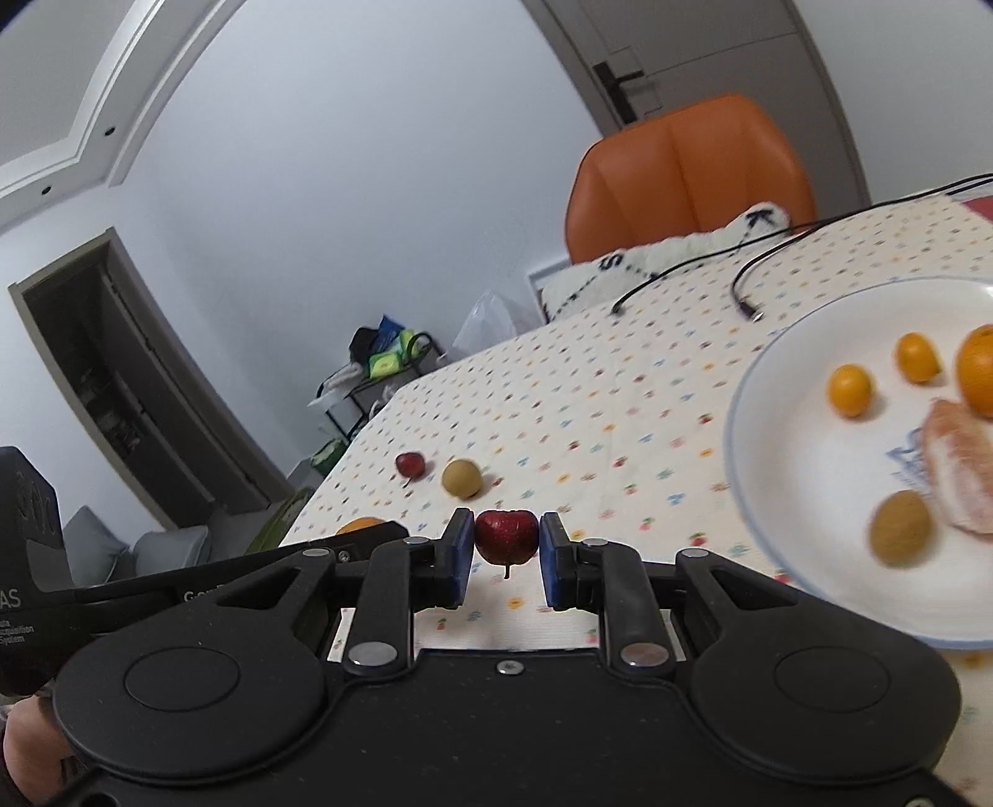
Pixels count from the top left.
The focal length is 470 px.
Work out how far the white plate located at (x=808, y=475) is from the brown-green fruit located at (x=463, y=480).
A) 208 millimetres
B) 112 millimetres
A)
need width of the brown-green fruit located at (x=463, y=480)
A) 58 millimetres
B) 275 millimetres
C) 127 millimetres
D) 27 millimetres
D)
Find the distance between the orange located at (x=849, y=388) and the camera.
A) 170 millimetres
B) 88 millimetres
A)
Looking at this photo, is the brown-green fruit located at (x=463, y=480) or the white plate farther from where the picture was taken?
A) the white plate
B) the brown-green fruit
B)
